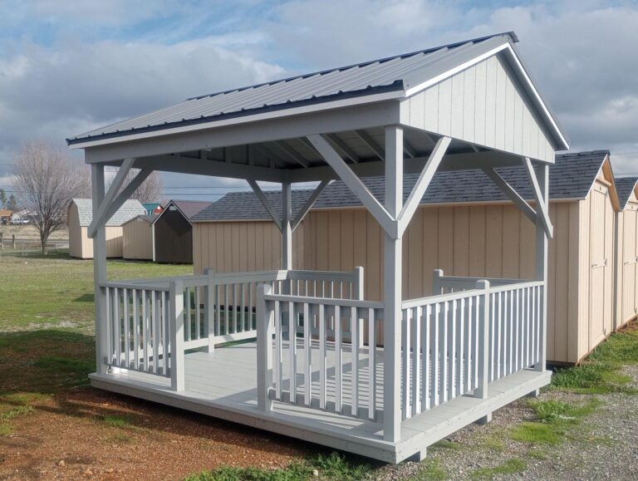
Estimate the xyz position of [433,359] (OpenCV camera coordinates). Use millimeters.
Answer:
(893, 928, 4629)

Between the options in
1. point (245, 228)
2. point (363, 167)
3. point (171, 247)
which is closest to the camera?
point (363, 167)

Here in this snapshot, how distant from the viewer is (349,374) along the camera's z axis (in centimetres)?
586

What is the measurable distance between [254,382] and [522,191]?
174 inches

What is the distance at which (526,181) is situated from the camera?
8.00 m

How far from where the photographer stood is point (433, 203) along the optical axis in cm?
821

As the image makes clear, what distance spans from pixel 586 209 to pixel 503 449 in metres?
4.19

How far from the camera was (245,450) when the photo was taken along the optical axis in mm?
4441

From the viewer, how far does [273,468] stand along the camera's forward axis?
407cm

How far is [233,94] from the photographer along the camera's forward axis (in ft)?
22.5

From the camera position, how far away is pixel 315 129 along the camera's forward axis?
4438 mm

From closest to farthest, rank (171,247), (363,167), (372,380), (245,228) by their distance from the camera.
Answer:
(372,380), (363,167), (245,228), (171,247)

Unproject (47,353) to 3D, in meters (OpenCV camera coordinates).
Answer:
(-3.65, 1.52, 7.96)

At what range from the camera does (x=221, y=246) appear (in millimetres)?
13102

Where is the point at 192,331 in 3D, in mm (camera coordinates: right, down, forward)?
(-2326, 1678, 10875)

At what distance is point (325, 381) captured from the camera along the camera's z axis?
4.30 metres

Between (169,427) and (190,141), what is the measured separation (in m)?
2.49

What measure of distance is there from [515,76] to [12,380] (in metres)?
6.06

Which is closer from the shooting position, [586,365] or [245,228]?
[586,365]

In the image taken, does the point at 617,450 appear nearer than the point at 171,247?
Yes

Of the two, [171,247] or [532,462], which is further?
[171,247]

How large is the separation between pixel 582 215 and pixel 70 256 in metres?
29.4

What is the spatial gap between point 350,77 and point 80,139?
3.01m
